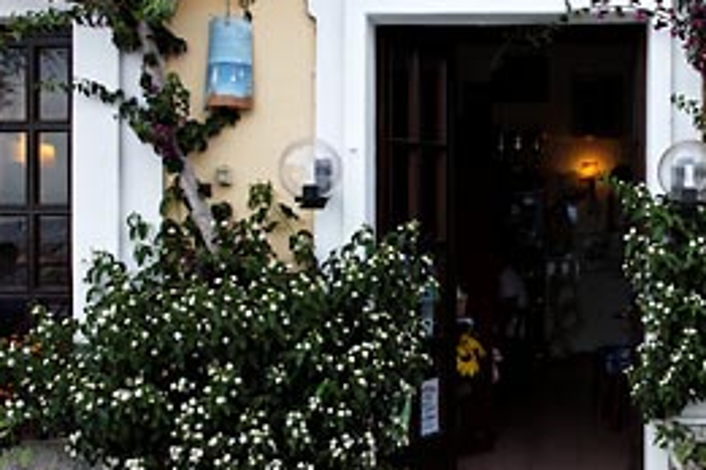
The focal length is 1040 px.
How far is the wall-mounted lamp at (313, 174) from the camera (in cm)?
474.2
